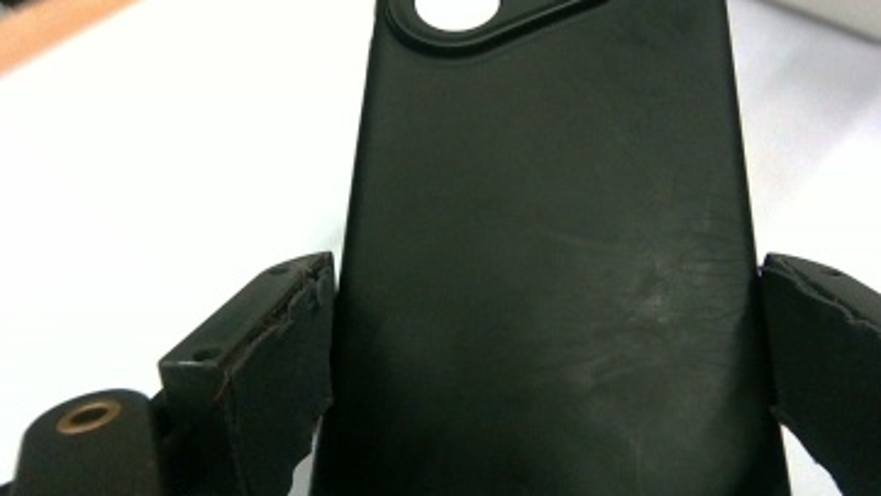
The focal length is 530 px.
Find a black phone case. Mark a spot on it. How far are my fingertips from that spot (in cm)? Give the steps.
Where the fingertips would meet: pixel (544, 297), depth: about 11.2 cm
Black phone case: pixel (550, 428), depth: about 7.8 cm
Ahead = object depth - fingertip depth = 7.8 - 11.2 = -3.4 cm
Right of the fingertips: about -0.2 cm
Down from the fingertips: about 1.7 cm
Distance = sqrt(ahead^2 + right^2 + down^2) = sqrt((-3.4)^2 + (-0.2)^2 + 1.7^2) = 3.8 cm
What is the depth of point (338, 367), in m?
0.084
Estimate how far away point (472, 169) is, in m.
0.092
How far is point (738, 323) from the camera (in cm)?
8.2
